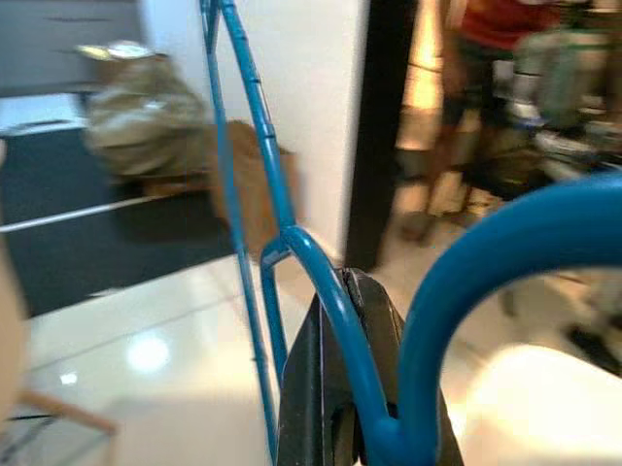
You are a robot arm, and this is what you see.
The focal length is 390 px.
[request] Checking: how far is the surface at 392,331 from my camera right now (cm)?
[reply] Depth: 7.5 centimetres.
[request] Tell me how far into the scene the surface at 362,410 sits, measured from the camera. (in cm)
[reply] Its depth is about 6.1 centimetres.
[request] Tell me the distance between the camera and the surface at 350,389. (in cm)
[reply] It's about 6.5 centimetres away.
[request] Is the surface at 297,407 in excess of 9 centimetres from the lens? Reply YES or NO.
[reply] NO
[request] From where this photo was taken, how far away is the surface at 371,38 (cm)?
[reply] 90.5 centimetres, roughly.
[request] Are the camera and the surface at 323,414 less than 9 centimetres apart? Reply YES or NO.
[reply] YES
[request] How much distance separates the camera from the surface at 303,330 (cm)?
[reply] Depth: 7.8 centimetres.
